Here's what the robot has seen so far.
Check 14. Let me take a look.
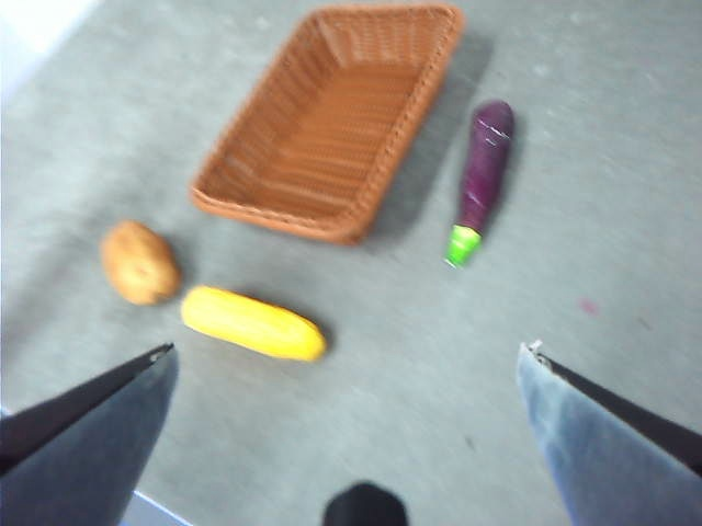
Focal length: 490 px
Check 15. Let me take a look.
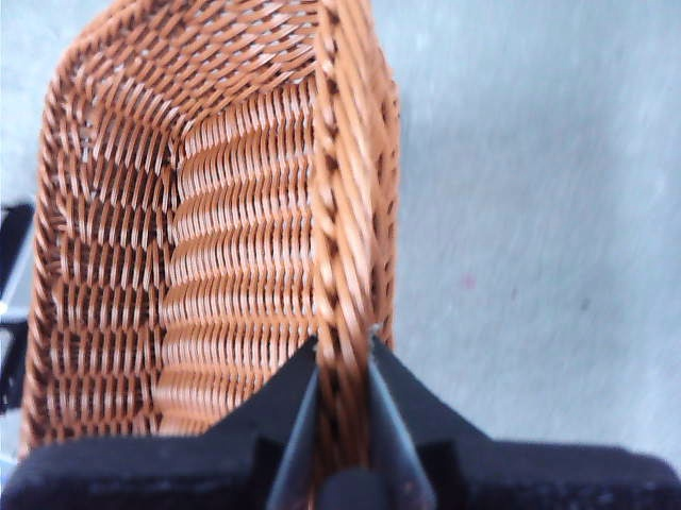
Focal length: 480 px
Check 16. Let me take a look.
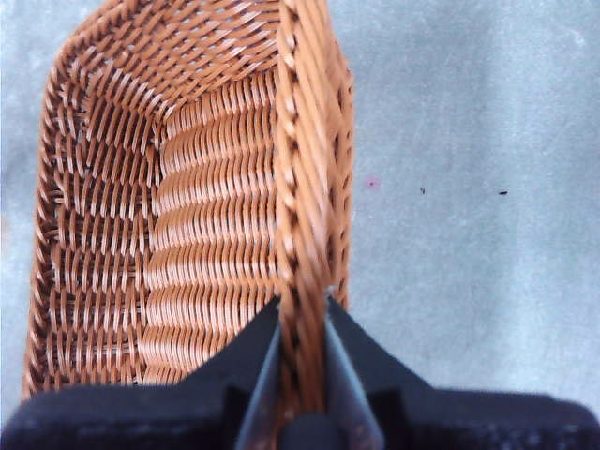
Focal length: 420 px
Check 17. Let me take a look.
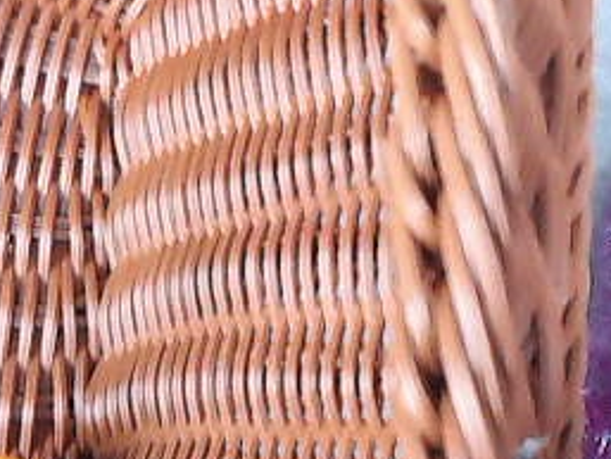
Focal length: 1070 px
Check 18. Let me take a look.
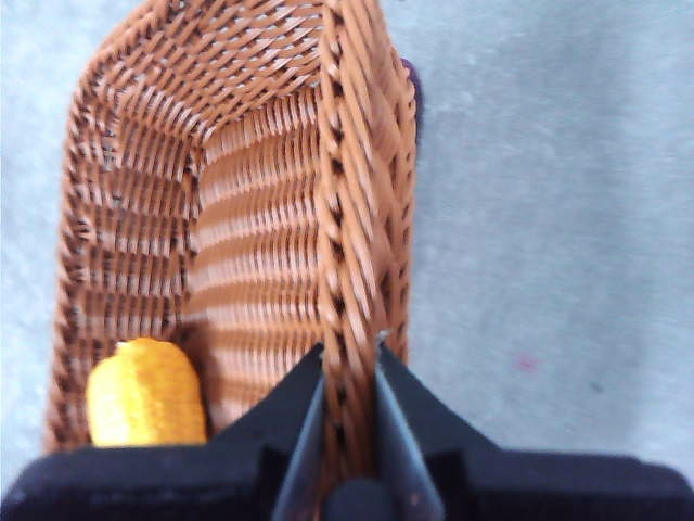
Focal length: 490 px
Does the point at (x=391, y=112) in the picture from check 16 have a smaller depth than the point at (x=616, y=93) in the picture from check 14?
yes
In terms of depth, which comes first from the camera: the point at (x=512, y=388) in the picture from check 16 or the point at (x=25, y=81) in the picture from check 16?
point at (x=512, y=388) in the picture from check 16
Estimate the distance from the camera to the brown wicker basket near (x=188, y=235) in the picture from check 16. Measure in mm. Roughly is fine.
229
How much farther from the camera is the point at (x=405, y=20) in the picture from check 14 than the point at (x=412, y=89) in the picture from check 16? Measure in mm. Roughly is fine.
196
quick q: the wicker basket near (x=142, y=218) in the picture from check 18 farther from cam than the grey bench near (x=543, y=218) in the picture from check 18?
no
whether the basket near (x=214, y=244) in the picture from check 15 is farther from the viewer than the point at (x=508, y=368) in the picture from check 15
no
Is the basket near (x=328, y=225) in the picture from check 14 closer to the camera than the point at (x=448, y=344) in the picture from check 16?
no
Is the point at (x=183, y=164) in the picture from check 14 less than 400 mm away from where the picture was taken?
no
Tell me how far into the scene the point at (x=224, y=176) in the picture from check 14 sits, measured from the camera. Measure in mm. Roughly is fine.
489
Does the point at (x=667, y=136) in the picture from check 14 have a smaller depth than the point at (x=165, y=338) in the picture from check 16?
no
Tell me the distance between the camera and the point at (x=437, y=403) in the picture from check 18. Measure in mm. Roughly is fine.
97
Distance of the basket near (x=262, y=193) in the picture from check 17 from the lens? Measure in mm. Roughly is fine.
224
